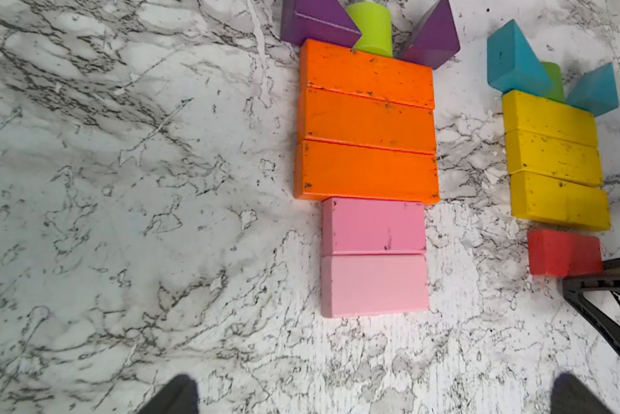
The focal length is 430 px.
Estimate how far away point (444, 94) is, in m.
0.30
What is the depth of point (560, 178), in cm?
31.7
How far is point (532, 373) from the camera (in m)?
0.28
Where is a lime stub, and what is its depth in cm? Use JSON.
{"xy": [371, 28], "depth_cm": 26.7}
